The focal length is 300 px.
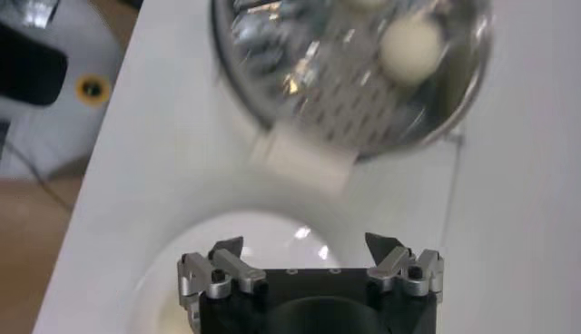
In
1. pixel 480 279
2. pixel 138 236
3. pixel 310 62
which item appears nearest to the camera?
pixel 310 62

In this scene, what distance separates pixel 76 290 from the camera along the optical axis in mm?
381

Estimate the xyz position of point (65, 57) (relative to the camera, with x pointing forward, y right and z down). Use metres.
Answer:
(0.824, -0.632, -0.320)

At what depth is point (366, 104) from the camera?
13.97 inches

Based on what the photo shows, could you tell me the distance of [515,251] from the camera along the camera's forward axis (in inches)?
23.23

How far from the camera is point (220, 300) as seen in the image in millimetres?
144

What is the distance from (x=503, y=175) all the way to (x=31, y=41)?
117.9cm

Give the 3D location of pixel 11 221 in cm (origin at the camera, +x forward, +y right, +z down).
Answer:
(95.4, -90.6, 15.6)

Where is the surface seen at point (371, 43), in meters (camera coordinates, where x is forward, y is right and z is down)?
(0.358, 0.095, -0.156)

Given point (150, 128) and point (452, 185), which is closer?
point (150, 128)

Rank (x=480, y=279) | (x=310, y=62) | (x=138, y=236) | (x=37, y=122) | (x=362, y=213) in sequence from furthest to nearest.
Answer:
(x=37, y=122)
(x=480, y=279)
(x=362, y=213)
(x=138, y=236)
(x=310, y=62)

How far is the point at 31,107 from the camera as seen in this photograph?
803mm

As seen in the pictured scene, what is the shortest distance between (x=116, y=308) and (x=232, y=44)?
0.37 meters

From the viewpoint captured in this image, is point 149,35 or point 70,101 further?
point 70,101

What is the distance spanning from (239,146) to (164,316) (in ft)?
0.84

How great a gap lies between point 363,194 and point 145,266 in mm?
350

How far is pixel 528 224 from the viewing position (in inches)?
23.79

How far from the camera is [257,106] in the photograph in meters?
0.29

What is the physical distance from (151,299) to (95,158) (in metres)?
0.20

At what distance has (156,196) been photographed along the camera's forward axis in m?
0.42

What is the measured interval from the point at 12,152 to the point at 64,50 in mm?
313

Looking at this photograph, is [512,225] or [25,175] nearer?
[512,225]

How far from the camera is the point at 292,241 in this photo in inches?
17.81
